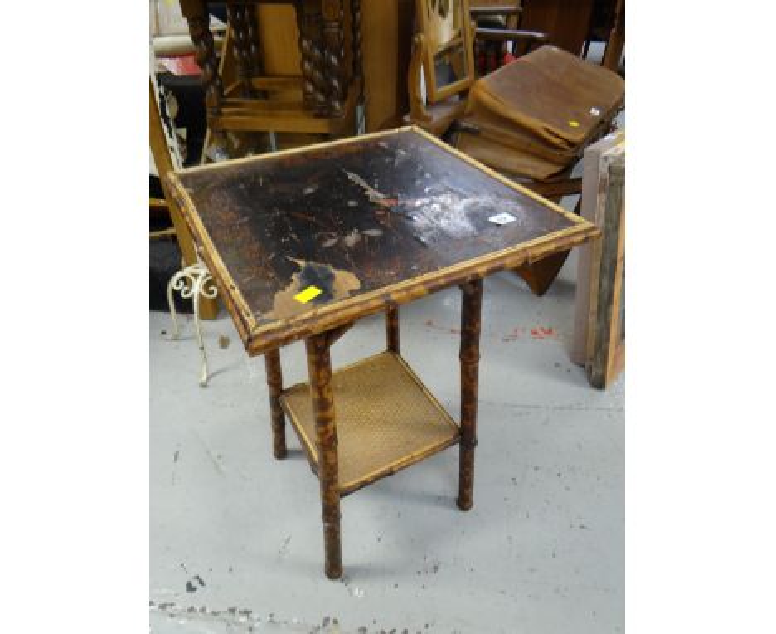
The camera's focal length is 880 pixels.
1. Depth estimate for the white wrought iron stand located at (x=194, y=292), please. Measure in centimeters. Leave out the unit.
194.5
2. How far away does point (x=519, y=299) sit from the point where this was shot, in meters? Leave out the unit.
2.249
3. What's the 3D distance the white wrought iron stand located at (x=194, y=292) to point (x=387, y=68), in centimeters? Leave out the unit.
79.4
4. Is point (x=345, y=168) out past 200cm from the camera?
No
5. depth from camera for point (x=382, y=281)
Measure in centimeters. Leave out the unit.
123.3
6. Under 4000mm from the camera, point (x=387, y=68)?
Yes
